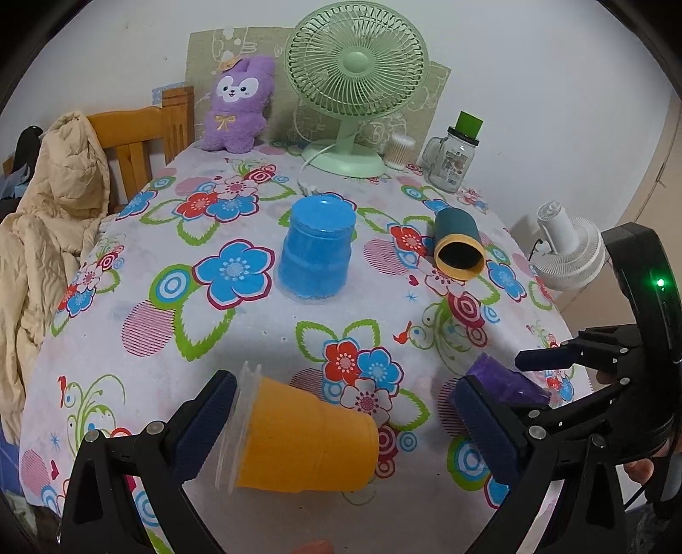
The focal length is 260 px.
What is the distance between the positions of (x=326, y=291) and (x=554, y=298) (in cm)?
136.6

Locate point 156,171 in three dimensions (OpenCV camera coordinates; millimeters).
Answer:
(-499, -338, 506)

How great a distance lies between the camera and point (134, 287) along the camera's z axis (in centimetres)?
20.4

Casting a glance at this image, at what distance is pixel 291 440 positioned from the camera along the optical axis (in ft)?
0.368

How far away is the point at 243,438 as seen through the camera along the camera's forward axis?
0.339 feet

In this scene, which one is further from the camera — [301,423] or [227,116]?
[227,116]

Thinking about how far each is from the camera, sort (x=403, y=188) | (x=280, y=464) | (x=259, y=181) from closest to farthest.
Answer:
(x=280, y=464), (x=259, y=181), (x=403, y=188)

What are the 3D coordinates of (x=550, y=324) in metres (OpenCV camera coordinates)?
(0.318, 0.042, 0.309)

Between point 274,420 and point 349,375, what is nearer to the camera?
point 274,420

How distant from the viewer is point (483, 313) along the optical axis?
0.935 feet

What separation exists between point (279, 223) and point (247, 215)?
46mm

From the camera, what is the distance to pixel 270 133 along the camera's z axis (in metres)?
0.507

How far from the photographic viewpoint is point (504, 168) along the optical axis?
0.596 meters

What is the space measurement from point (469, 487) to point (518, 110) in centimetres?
81.0

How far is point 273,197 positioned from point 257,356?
0.245m

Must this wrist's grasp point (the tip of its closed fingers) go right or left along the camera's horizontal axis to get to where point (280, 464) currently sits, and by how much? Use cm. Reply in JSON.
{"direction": "left", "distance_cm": 3.0}

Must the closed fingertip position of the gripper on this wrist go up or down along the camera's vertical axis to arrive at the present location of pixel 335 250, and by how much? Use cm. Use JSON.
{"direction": "up", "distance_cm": 7.2}

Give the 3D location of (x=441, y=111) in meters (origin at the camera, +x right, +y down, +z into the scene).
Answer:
(0.237, -0.448, 0.483)

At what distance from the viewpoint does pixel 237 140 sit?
0.415 m

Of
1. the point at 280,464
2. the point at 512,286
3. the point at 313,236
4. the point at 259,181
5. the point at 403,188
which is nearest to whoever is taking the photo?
the point at 280,464

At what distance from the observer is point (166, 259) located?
0.235 metres

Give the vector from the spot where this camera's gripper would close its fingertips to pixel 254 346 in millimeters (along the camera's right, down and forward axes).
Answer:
(-72, 5, 71)

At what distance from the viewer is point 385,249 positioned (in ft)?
1.045

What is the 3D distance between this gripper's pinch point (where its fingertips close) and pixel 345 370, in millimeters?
79

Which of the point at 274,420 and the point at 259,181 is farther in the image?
the point at 259,181

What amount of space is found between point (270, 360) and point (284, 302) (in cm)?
6.0

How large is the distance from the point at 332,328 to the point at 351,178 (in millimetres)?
323
